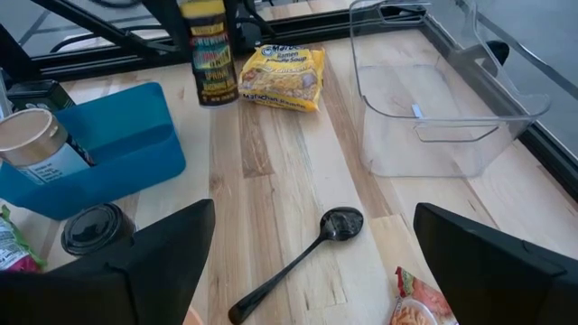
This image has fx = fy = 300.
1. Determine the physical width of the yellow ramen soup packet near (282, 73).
12.5 cm.
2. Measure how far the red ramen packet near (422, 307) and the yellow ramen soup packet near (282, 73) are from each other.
33.9 cm.
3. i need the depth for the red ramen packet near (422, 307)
22.5 cm.
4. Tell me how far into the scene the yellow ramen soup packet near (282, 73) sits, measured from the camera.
43.2 cm.
